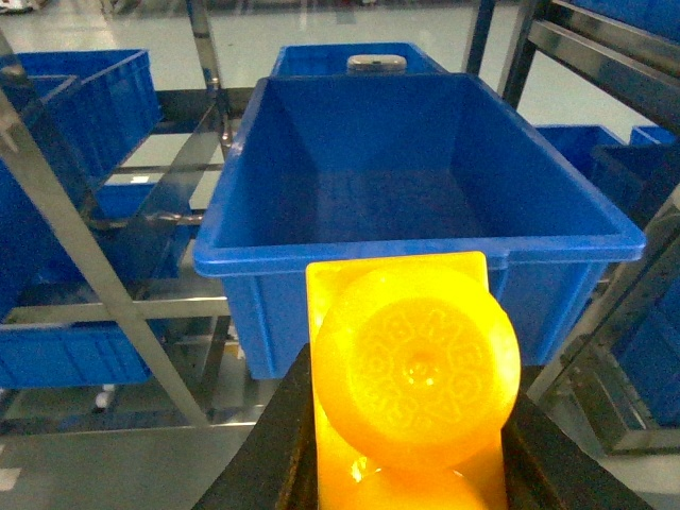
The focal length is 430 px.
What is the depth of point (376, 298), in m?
0.067
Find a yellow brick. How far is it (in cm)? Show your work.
Position in the image: (410, 372)
Edge pixels: (313, 390), (519, 379)
Span in the image = √((519 − 313)² + (390 − 379)²) = 206 px
True span ≈ 3.2 cm
Distance = focal length × true span ÷ span in the image = 430 × 3.2 ÷ 206 = 6.7 cm
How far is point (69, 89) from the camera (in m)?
0.651
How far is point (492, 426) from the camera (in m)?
0.064
